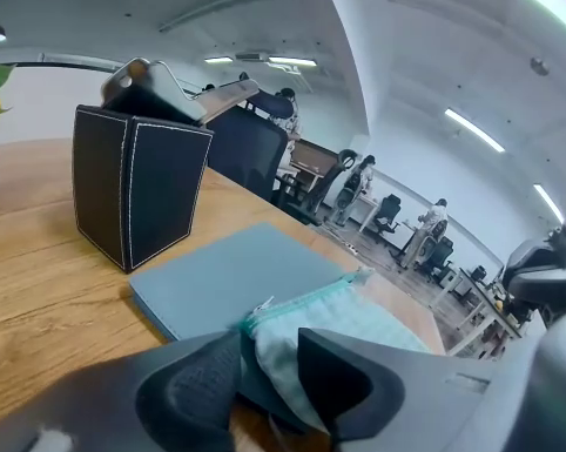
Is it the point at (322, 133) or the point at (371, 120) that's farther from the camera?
point at (322, 133)

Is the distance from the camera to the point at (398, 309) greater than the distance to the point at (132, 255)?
yes

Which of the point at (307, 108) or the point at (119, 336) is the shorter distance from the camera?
point at (119, 336)

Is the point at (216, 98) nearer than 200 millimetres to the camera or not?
yes

